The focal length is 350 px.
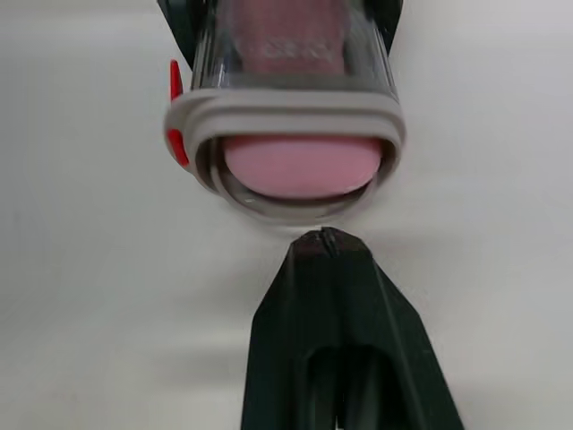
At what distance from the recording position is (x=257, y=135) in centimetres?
9.1

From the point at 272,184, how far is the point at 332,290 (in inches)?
1.57

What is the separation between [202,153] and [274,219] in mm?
30

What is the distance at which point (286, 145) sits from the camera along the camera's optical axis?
0.297 feet

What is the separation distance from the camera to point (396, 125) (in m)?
0.105

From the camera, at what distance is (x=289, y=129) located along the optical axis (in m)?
0.087

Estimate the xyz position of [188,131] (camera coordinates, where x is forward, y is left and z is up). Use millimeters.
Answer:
(99, 28, 24)

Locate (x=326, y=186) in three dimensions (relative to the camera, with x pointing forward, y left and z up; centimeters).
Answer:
(9.8, -1.0, 0.8)

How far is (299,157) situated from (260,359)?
0.052 m

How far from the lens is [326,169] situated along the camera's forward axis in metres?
0.095

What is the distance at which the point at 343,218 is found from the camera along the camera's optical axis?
114 mm

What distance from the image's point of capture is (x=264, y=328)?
2.57 inches

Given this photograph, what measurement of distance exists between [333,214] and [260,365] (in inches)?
2.47

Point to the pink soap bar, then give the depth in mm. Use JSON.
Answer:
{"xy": [300, 165], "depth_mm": 93}

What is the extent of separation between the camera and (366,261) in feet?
0.259
